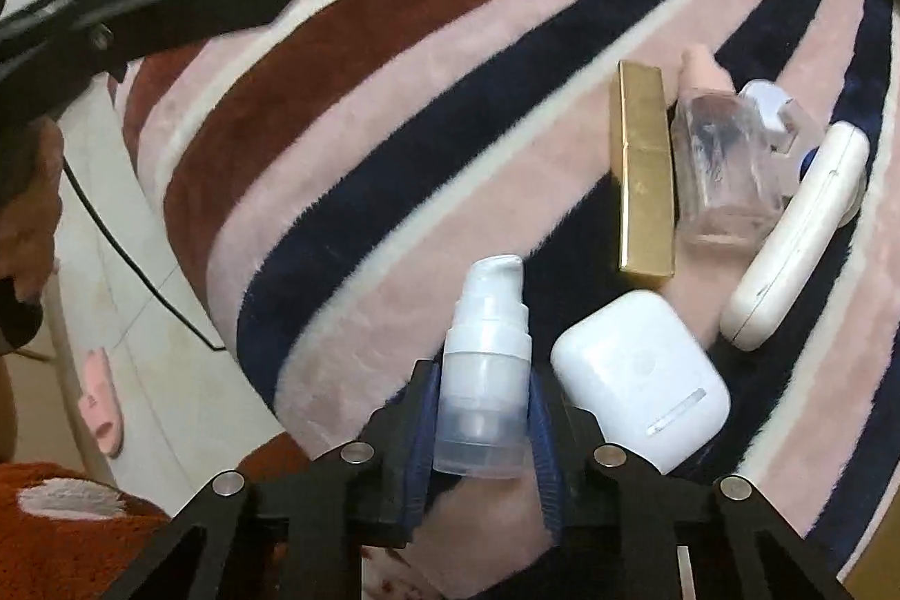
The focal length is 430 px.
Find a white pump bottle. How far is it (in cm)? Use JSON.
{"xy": [486, 376], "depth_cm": 10.7}
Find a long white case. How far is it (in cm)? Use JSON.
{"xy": [798, 238], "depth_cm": 9.5}
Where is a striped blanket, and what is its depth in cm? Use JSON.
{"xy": [408, 86], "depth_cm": 16.5}
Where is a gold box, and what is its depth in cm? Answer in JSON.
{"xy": [644, 172], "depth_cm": 12.8}
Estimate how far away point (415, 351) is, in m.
0.130
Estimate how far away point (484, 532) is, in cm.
10.9
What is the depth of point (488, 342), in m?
0.110
